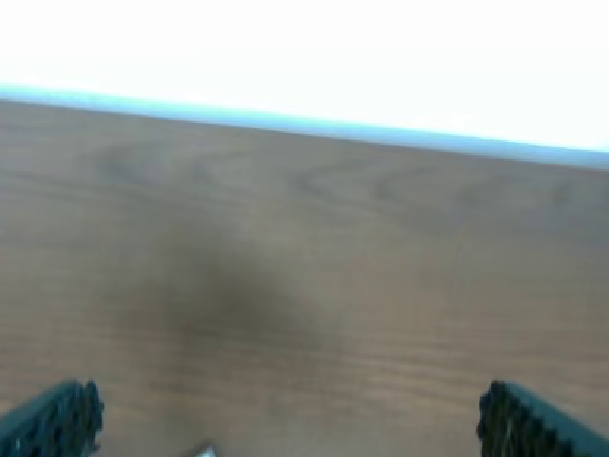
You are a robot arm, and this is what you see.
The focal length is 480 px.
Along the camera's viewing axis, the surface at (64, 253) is 397 millimeters out.
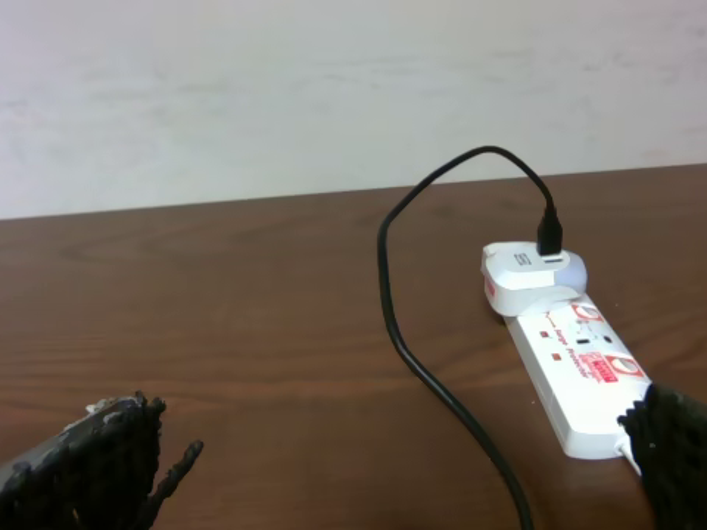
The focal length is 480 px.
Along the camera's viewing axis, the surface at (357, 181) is 621 millimeters out.
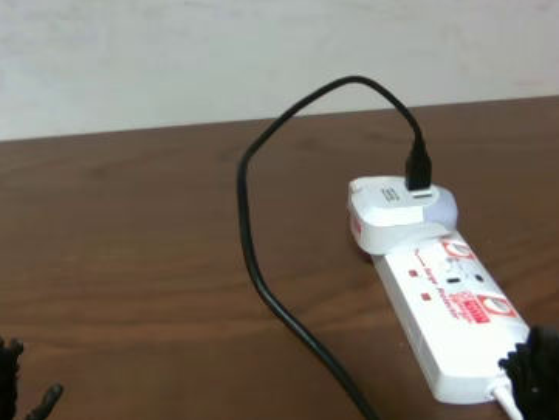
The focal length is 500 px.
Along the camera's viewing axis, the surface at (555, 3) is 593 millimeters out.
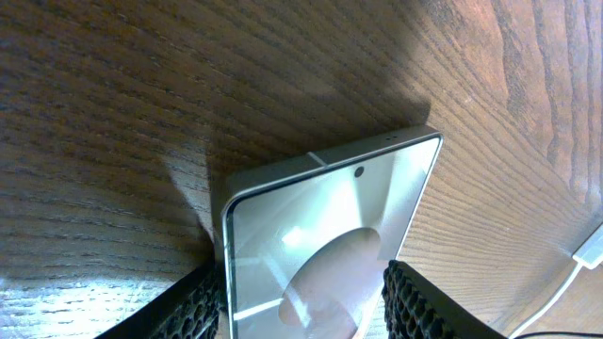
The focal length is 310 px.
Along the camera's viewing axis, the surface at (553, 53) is 130 millimeters out.
